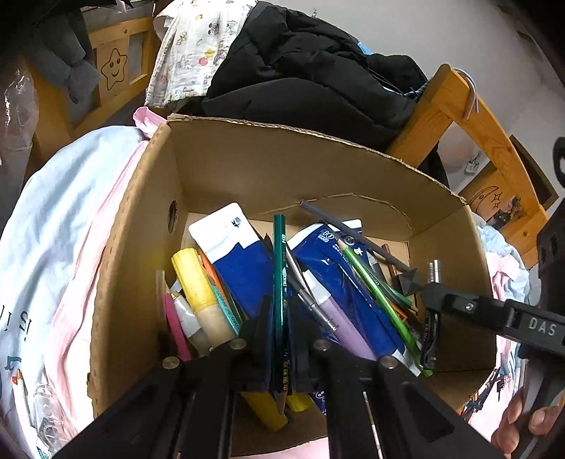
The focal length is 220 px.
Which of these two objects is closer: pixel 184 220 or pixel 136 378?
pixel 136 378

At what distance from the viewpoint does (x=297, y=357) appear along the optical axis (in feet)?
0.24

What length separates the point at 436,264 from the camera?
0.14 metres

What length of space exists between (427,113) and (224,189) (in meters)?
0.23

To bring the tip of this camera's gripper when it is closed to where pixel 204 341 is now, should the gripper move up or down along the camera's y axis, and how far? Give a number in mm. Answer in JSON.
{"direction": "down", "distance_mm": 32}

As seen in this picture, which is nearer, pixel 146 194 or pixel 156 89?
pixel 146 194

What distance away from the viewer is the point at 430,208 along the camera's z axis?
0.19 m

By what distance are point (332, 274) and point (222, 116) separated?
22.0cm

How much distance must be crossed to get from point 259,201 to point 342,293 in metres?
0.10

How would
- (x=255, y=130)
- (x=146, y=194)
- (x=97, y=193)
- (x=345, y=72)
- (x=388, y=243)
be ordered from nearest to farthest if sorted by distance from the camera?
(x=146, y=194)
(x=255, y=130)
(x=345, y=72)
(x=97, y=193)
(x=388, y=243)

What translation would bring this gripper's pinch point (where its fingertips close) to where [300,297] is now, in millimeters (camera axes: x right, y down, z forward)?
(16, 2, 16)

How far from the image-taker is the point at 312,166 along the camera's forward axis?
15.0 centimetres

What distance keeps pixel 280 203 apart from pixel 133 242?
0.13m

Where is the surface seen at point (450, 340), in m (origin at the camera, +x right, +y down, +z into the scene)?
(0.184, 0.103, 0.158)

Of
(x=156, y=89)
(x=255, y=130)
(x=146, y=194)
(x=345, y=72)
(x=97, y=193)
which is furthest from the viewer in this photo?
(x=156, y=89)

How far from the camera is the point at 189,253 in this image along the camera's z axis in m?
0.14

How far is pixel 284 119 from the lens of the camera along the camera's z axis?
185 millimetres

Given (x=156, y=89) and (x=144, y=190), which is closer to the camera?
(x=144, y=190)

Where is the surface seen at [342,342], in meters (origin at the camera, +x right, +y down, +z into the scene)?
(0.050, 0.076, 0.149)

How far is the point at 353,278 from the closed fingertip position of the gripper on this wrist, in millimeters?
70

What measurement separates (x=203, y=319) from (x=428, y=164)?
34.0cm

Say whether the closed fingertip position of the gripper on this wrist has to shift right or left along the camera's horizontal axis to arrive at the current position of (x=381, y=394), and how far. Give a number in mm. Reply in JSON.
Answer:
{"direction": "right", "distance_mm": 35}

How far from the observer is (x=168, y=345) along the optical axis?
0.12 meters

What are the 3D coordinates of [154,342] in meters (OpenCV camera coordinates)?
(-0.076, 0.061, 0.108)

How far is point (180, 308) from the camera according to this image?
13.4cm

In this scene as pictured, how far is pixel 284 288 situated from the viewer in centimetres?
12.1

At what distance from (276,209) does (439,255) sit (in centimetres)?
19.2
